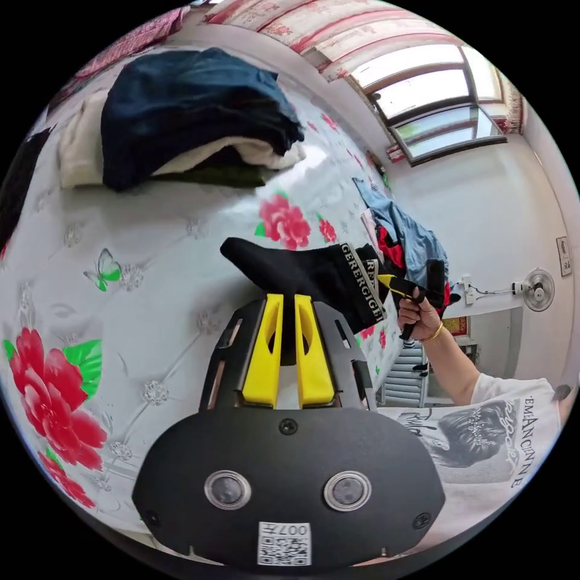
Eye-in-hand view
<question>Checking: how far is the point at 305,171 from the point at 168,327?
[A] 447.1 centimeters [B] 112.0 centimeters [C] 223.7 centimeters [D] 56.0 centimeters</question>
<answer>D</answer>
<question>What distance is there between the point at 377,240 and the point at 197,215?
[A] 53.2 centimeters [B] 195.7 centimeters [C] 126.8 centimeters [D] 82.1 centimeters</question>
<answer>D</answer>
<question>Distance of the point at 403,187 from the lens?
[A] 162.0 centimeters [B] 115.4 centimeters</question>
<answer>A</answer>
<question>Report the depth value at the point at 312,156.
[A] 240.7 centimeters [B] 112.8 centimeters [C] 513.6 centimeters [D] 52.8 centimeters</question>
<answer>D</answer>
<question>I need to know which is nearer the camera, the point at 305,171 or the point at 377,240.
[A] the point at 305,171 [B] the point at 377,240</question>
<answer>A</answer>
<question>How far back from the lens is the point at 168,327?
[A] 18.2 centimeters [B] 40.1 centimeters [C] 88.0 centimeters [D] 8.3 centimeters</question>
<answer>A</answer>
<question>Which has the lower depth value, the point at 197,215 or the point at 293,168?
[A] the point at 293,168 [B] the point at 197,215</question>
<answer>B</answer>
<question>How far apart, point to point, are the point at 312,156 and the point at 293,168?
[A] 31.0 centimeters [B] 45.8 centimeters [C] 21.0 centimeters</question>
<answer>C</answer>
